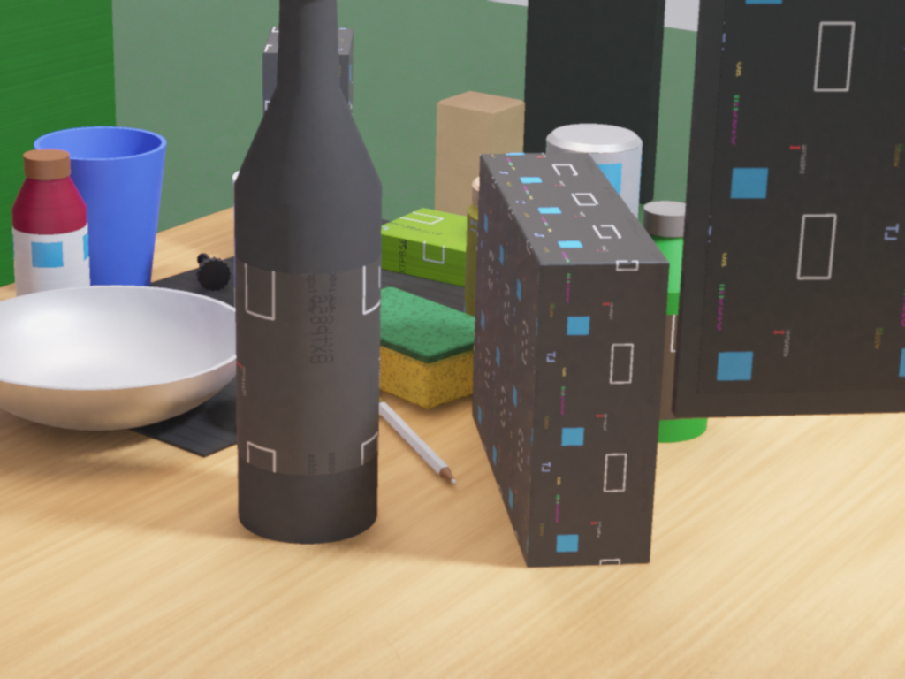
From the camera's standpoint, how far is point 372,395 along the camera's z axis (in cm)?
104.9

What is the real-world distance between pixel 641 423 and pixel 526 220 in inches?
4.86

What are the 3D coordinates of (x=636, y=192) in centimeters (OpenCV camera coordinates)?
(12.8, -10.2, 138.7)

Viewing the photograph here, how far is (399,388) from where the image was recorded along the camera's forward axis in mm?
1239

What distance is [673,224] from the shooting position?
1164mm

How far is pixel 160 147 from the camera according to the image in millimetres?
1385

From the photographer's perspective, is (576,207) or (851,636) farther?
(576,207)

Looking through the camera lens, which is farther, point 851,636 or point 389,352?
point 389,352

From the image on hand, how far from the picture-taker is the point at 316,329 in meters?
1.012

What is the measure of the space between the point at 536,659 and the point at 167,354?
0.419 meters

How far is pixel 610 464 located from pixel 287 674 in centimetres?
20.4

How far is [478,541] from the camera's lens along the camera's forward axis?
1.062 metres

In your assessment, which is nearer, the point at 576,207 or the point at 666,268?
the point at 666,268

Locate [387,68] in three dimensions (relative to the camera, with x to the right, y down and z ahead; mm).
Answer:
(-181, -754, 5558)

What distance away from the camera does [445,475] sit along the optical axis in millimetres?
1129

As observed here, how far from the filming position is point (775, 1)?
0.813 m

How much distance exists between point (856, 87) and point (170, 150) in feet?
12.950

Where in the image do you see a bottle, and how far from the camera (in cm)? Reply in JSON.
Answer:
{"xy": [49, 226], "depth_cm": 130.6}

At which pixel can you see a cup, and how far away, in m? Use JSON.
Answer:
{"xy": [116, 197], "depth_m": 1.365}
